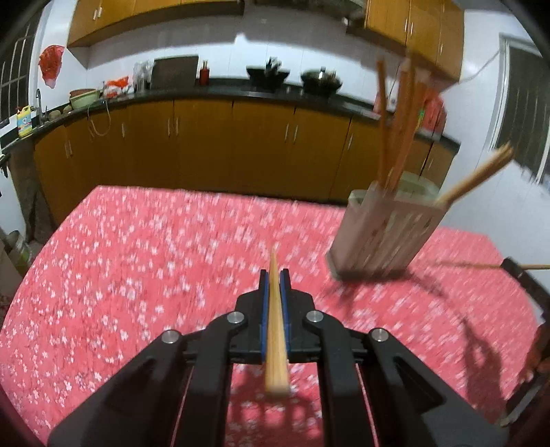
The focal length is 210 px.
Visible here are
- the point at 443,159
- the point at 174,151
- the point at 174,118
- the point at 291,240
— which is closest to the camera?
the point at 291,240

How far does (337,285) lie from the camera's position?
27.0 centimetres

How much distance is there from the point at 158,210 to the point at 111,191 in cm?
15.6

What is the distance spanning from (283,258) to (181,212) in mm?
191

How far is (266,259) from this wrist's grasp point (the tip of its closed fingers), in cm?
16.1

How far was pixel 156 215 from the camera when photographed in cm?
32.3

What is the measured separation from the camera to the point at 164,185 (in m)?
1.414

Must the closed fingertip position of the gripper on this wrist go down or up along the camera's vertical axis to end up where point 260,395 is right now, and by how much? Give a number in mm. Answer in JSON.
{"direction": "down", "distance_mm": 126}

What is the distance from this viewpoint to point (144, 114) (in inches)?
41.84

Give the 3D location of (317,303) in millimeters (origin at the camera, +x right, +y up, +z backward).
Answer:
(53, -98, -243)

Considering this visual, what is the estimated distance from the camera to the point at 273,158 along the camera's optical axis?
4.493 ft

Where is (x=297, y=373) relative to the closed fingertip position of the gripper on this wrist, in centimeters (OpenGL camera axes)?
(2.4, -11.4, -4.1)

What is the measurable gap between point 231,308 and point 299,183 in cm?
136.3

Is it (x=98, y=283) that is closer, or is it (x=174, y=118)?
(x=98, y=283)

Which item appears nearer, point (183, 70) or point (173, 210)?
point (173, 210)

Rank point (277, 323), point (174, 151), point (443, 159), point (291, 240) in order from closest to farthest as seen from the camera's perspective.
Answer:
point (277, 323) < point (291, 240) < point (174, 151) < point (443, 159)

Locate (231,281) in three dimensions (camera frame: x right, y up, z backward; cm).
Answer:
(-5.4, -7.1, -25.3)

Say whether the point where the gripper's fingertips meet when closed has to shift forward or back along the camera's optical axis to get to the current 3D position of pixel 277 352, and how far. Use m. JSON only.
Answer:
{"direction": "back", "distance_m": 0.064}

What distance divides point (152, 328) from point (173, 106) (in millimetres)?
1335

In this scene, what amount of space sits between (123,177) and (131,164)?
0.152 metres

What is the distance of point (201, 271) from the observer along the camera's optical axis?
0.256m

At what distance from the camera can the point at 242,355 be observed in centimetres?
6.4

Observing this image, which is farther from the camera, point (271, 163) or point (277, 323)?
point (271, 163)

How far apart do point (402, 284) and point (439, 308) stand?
0.085 m

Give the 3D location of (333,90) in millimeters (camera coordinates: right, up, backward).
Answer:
(444, 997, -1298)

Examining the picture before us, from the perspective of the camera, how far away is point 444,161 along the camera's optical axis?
139.4cm

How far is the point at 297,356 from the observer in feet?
0.217
